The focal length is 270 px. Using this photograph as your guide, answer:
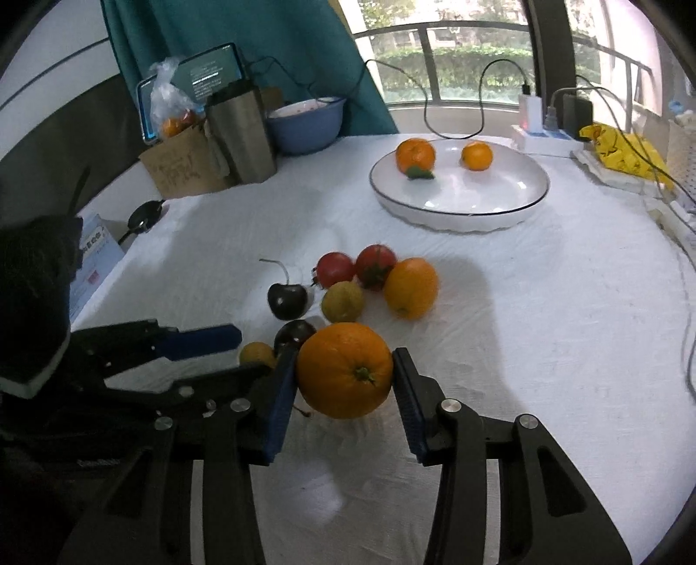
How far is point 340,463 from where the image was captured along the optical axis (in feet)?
0.36

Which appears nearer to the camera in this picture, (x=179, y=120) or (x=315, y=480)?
(x=315, y=480)

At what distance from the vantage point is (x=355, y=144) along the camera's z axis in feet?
1.34

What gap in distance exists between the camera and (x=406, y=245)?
0.676 feet

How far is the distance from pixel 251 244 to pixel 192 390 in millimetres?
188

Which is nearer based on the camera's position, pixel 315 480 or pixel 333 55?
pixel 315 480

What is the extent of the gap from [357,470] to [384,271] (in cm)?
11.5

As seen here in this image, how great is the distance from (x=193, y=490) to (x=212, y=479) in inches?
4.62

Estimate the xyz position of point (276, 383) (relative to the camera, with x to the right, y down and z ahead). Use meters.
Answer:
(-0.024, 0.036, 0.089)

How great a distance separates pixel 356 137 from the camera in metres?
0.44

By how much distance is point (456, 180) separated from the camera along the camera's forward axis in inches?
9.78

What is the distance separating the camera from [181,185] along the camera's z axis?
439 mm

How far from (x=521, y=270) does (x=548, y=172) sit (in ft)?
0.63

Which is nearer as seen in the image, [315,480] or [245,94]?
[315,480]

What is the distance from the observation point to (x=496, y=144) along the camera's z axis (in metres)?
0.24

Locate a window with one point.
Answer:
(457, 57)

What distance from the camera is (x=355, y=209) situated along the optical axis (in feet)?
0.85

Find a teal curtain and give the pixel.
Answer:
(244, 39)

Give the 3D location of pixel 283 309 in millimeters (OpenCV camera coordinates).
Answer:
(-40, 17, 171)
